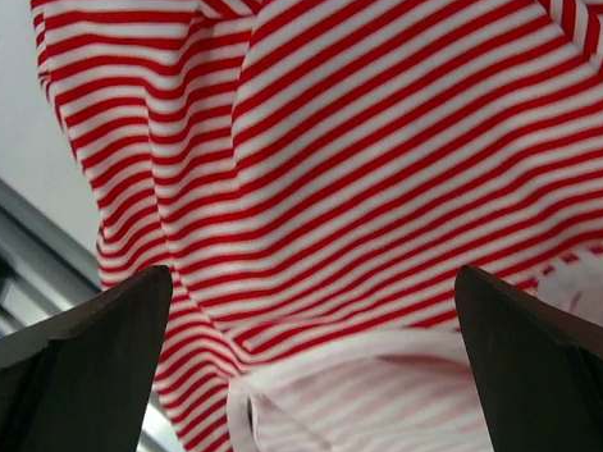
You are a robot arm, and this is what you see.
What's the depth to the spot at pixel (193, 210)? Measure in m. 0.223
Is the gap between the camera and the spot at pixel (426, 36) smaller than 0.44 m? yes
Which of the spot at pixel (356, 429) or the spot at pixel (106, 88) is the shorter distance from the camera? spot at pixel (106, 88)
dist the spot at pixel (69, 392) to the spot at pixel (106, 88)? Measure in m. 0.150
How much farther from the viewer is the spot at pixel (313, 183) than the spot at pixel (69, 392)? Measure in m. 0.114
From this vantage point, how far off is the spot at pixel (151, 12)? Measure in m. 0.182
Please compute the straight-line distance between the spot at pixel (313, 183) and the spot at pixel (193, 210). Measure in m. 0.056
